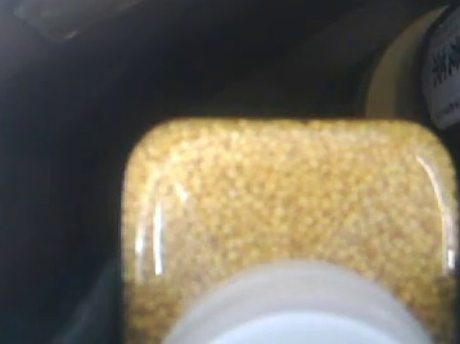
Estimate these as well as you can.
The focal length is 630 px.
### what's the in-plane offset to the gold lid at pixel (397, 77) from the tool tip's line
[A] 1.4 inches to the right, 0.2 inches up
[B] 1.4 inches to the left, 0.2 inches up
A

### whats the distance gripper tips -> the yellow-grain jar at pixel (293, 198)
[A] 5.7 inches
[B] 0.6 inches
[C] 2.6 inches
[D] 1.2 inches
D

### tcp to the gold lid at pixel (397, 77) along the approach axis, how far
[A] 14.3 inches
[B] 3.6 inches
[C] 7.1 inches
B

